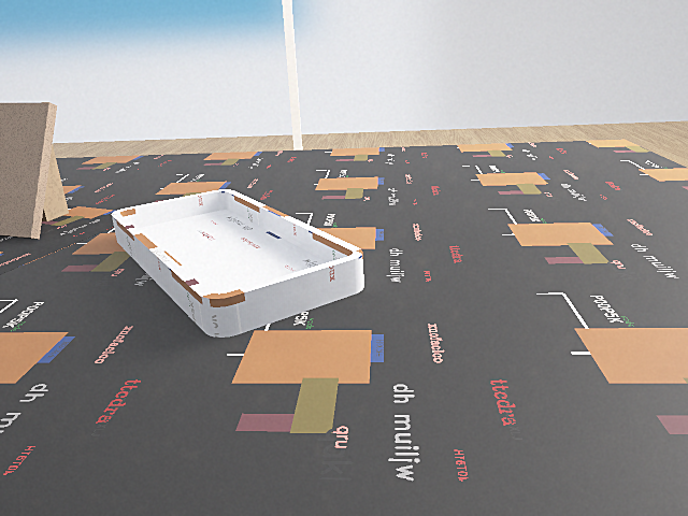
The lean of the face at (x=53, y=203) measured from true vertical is 0 degrees.
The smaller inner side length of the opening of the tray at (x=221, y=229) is 130 mm.
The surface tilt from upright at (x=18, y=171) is 27 degrees.
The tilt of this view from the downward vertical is 68 degrees.
